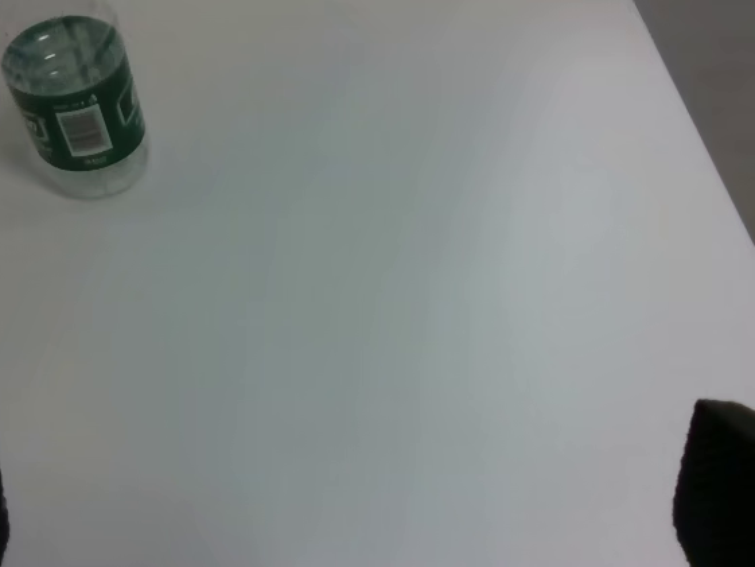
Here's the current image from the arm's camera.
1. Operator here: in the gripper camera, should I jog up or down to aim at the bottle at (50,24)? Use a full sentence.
In my own camera frame, to point at the bottle at (50,24) I have to go up.
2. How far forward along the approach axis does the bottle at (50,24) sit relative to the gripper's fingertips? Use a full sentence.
The bottle at (50,24) lies ahead of the gripper tips, along the gripper axis, by 29.3 cm.
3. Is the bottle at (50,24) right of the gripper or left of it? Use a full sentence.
Aligning the TCP with the bottle at (50,24) requires a shift to the left.
